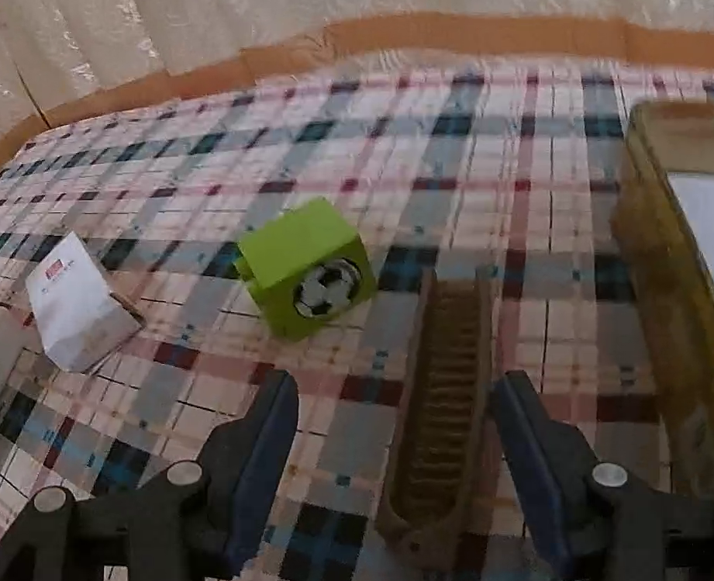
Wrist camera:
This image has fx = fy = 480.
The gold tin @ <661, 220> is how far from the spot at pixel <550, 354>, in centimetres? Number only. 5.7
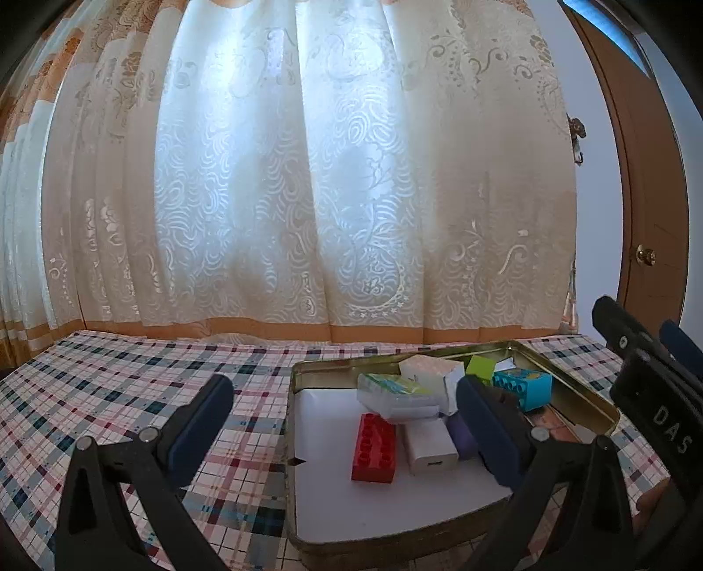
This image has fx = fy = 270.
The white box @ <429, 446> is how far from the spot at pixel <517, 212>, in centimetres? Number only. 36.0
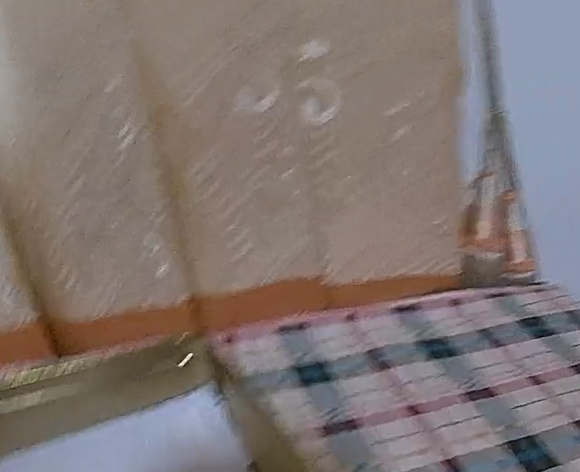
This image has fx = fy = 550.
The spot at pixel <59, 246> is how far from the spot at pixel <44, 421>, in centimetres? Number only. 12.9
